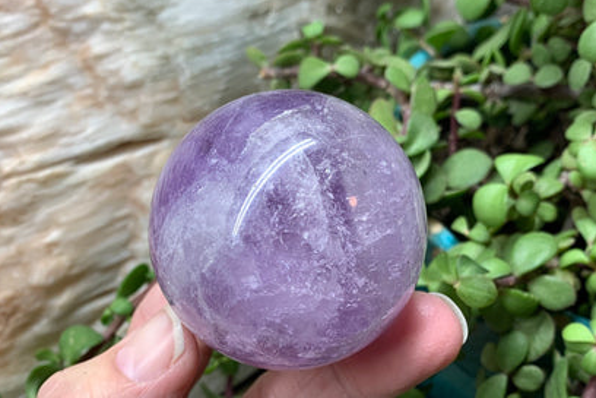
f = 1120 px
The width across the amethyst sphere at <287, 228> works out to 6 cm.
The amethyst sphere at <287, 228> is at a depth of 22 cm.
